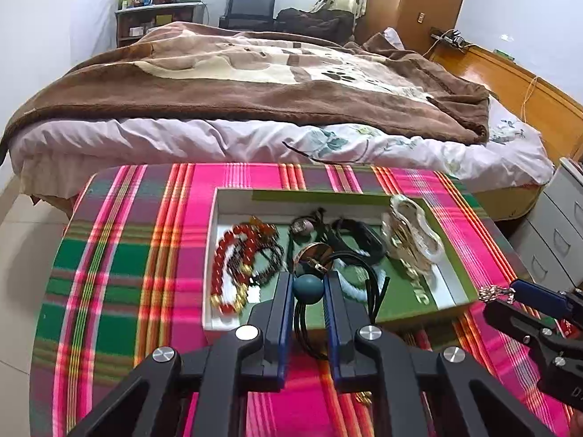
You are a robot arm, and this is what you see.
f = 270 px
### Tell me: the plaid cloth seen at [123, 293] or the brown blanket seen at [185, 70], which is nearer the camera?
The plaid cloth is nearer.

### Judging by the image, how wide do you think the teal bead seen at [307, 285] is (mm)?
Looks like 13 mm.

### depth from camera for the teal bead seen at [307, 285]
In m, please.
Looks like 0.110 m.

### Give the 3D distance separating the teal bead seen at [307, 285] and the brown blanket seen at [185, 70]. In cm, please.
The distance is about 80.4 cm.

